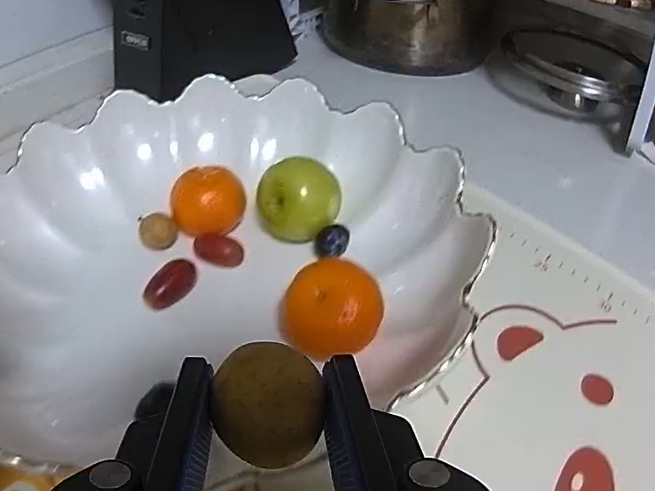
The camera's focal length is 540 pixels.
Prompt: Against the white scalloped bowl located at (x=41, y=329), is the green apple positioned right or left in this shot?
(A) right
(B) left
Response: A

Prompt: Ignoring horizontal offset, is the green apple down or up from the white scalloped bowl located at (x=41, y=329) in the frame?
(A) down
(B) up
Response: B

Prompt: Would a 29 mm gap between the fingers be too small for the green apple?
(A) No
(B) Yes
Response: B

